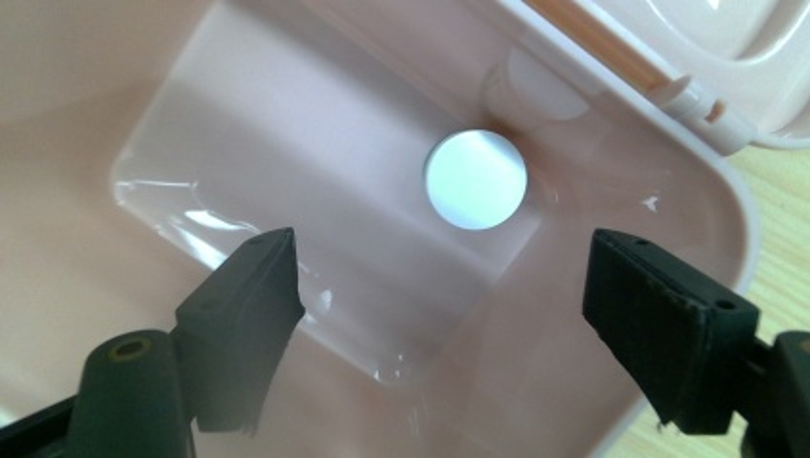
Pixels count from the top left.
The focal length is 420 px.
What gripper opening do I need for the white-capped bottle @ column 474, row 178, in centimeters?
4.0 centimeters or so.
